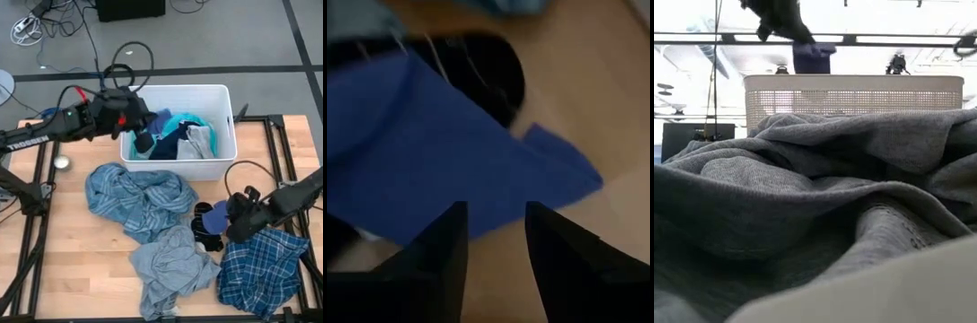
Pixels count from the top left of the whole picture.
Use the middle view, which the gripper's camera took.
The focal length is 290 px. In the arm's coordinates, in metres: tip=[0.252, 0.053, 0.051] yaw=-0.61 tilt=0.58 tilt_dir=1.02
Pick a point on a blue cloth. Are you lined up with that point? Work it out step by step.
Blue cloth: at (422, 157)
Going straight down, the gripper lands at: (492, 217)
Error right in the picture ≈ -0.037 m
Error up in the picture ≈ 0.030 m
Picture right, in the arm's axes = (cos(yaw), sin(yaw)) = (cos(-0.61), sin(-0.61)) = (0.820, -0.573)
Picture up, in the arm's axes = (-sin(yaw), cos(yaw)) = (0.573, 0.820)
Move = error right · picture right + error up · picture up = -0.037 · (0.820, -0.573) + 0.030 · (0.573, 0.820) = (-0.013, 0.046) m
Target = tip + move = (0.252, 0.053) + (-0.013, 0.046) = (0.239, 0.099) m
Distance to move = √((-0.013)² + 0.046²) = 0.048 m
Lined up (within 0.02 m)? 0.048 ≥ 0.02, so no
